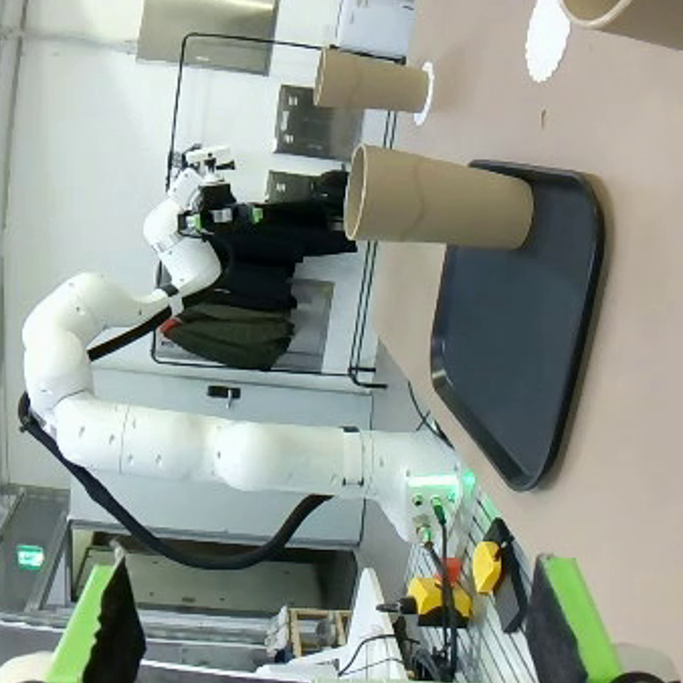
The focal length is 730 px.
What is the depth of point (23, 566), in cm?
448.8
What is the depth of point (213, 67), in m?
4.011
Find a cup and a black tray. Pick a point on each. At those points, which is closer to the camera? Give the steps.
Cup: at (407, 197), depth ~ 59.5 cm
Black tray: at (510, 326), depth ~ 66.6 cm
Depths: 59.5 < 66.6
Answer: cup
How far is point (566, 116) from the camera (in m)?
0.568
